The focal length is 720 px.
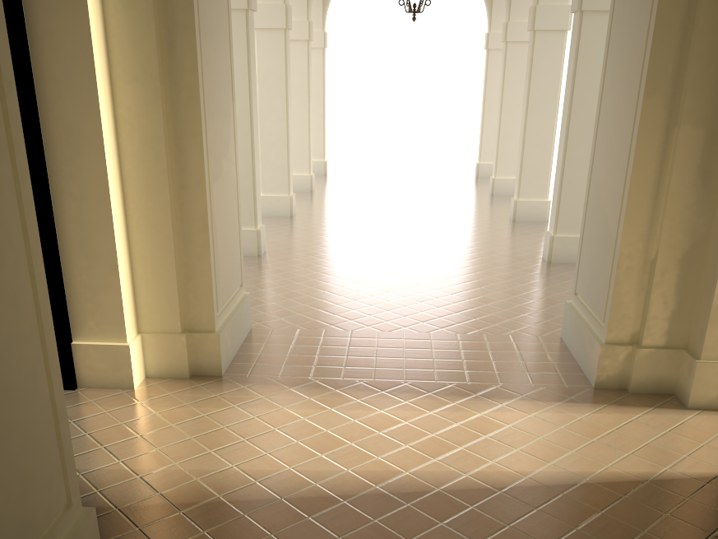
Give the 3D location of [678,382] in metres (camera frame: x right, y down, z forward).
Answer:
(2.89, 1.02, 6.49)

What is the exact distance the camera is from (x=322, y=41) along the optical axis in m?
22.2

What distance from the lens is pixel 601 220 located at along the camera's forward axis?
7.02 m

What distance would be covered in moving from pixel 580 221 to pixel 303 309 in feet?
16.5

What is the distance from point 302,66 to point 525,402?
46.3ft

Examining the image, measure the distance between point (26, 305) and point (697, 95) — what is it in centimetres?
519

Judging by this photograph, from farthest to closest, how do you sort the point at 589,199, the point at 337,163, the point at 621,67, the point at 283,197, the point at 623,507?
1. the point at 337,163
2. the point at 283,197
3. the point at 589,199
4. the point at 621,67
5. the point at 623,507

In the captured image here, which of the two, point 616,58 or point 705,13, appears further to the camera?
point 616,58

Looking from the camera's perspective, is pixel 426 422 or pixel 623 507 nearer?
pixel 623 507

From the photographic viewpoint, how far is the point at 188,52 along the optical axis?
6.21 m

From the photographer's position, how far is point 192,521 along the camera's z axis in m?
4.39

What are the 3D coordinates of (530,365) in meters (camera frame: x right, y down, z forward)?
(1.73, 0.96, 7.19)

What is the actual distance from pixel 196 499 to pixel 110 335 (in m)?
2.29

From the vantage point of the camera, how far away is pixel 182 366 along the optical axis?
671 centimetres

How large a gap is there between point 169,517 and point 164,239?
9.16 ft

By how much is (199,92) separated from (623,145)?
3.64 meters

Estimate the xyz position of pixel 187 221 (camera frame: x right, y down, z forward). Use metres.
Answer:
(-1.52, -0.41, 6.53)

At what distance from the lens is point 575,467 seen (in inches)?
203

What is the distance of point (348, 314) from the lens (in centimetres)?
880

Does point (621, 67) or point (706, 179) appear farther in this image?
point (621, 67)

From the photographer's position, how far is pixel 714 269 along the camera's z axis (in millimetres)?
6088

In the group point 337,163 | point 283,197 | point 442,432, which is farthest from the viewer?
point 337,163

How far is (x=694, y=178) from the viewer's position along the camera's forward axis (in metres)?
6.13
